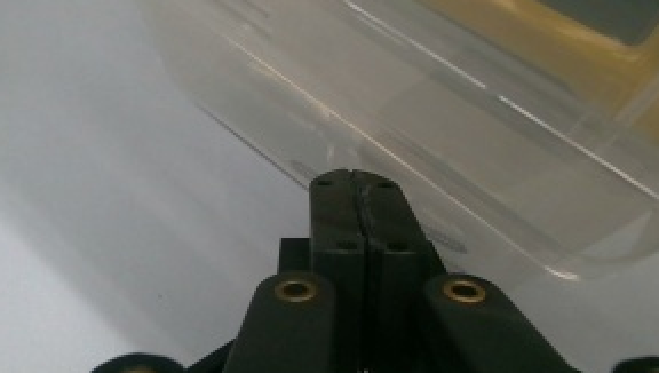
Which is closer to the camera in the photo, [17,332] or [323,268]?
[323,268]

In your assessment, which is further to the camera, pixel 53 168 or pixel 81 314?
pixel 53 168

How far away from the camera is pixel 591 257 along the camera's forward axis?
0.502 feet

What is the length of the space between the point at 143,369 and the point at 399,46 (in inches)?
6.23

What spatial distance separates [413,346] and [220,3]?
0.545 feet

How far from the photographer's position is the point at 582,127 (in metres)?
0.17

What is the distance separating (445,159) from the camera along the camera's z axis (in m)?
0.17

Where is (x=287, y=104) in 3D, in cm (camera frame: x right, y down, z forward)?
(-1.5, -2.9, 17.8)

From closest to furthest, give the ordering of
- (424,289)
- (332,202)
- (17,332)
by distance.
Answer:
1. (424,289)
2. (332,202)
3. (17,332)

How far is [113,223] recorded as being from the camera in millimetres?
154

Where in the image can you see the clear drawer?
[467, 74]

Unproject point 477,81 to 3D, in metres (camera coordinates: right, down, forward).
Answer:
(0.052, -0.037, 0.180)

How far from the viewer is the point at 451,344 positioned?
0.06 m

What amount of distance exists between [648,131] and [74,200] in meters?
0.18

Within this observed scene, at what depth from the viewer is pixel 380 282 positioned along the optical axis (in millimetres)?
78

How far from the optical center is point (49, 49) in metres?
0.18

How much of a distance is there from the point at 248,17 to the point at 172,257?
3.98 inches

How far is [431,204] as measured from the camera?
156 millimetres
